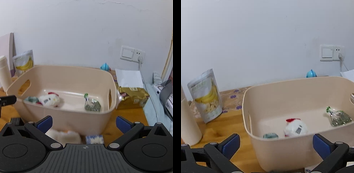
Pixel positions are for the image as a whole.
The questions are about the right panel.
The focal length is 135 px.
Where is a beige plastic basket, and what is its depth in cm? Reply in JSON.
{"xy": [313, 80], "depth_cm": 37.0}
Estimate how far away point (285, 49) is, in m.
0.604
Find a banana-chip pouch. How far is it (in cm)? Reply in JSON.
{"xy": [207, 95], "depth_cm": 39.6}
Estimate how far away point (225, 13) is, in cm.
45.2
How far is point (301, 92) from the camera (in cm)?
37.9
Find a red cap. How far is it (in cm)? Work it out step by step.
Position in the image: (296, 128)
Opposite edges: (285, 128), (306, 125)
Size in pixels = √((306 - 285)² + (128 - 125)²) = 21 px
True size ≈ 4.8 cm
Depth = focal length × true size / size in pixels = 135 × 4.8 / 21 = 30.9 cm
